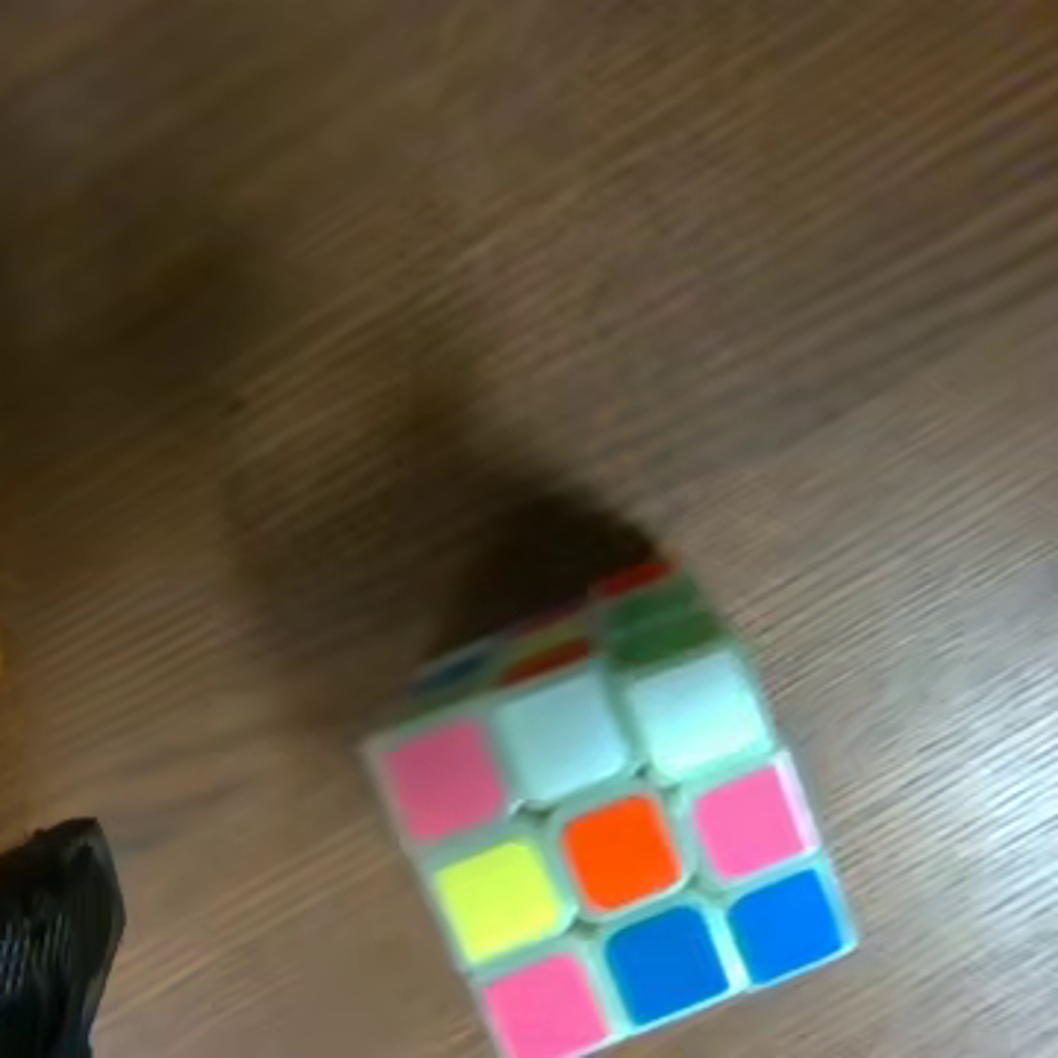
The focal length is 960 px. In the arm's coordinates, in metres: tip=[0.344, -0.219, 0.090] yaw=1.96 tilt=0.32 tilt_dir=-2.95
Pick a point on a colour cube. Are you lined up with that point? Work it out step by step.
Colour cube: pixel (592, 792)
Spot straight below the gripper: (561, 742)
Offset right in the picture ~ 0.004 m
Offset up in the picture ~ -0.007 m
Picture right, in the arm's axes = (cos(yaw), sin(yaw)) = (cos(1.96), sin(1.96)) = (-0.379, 0.925)
Picture up, in the arm's axes = (-sin(yaw), cos(yaw)) = (-0.925, -0.379)
Move = offset right * picture right + offset up * picture up = 0.004 * (-0.379, 0.925) + (-0.007) * (-0.925, -0.379) = (0.005, 0.006) m
New position = tip + move = (0.344, -0.219) + (0.005, 0.006) = (0.349, -0.213) m
Distance to move = sqrt(0.005**2 + 0.006**2) = 0.008 m
Lined up (within 0.02 m)? 0.008 < 0.02, so yes
